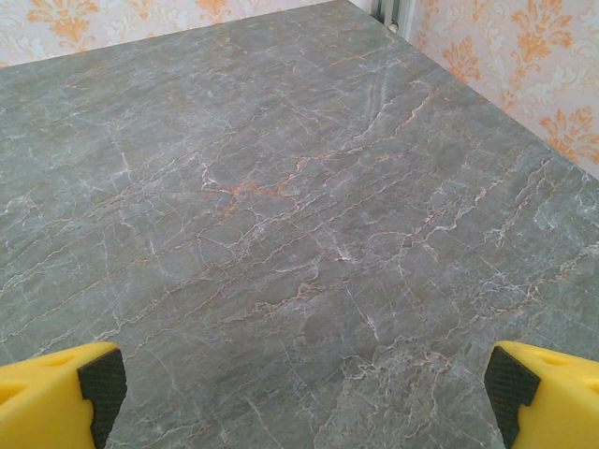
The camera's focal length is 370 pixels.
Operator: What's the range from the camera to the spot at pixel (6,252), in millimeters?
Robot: About 206 millimeters.
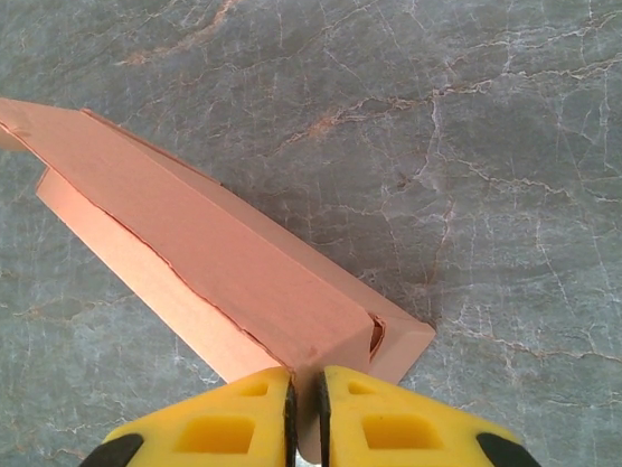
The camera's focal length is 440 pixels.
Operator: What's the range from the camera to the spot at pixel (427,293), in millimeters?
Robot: About 207 millimeters.
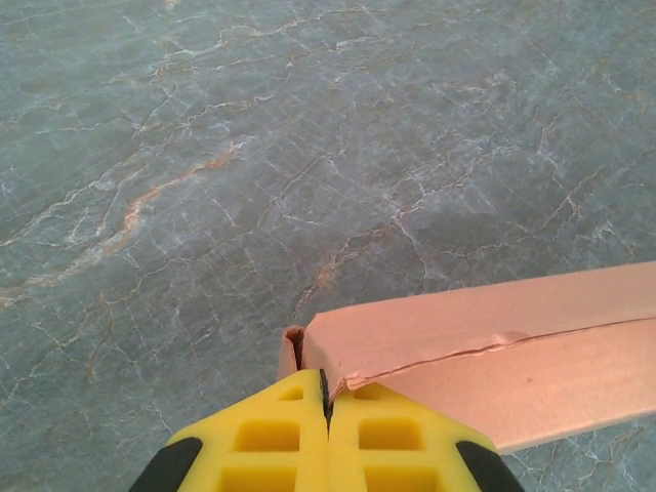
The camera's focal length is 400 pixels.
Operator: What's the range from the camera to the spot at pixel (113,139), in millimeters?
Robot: About 247 millimeters.
